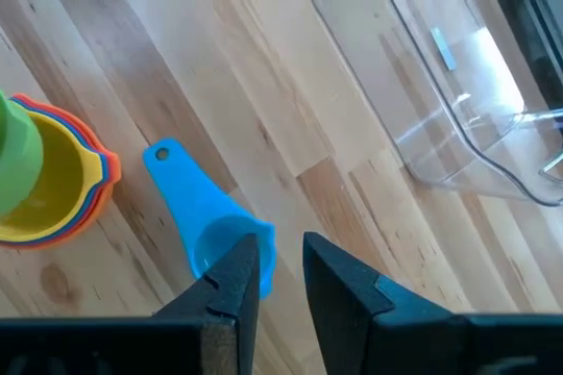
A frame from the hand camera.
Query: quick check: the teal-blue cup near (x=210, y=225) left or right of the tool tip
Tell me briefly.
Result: Left!
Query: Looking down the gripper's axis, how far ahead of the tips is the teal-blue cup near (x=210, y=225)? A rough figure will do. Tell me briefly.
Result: Approx. 12 cm.
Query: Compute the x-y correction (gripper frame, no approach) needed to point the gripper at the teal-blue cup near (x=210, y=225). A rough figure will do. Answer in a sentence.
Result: Move 4 cm left and 5 cm down.
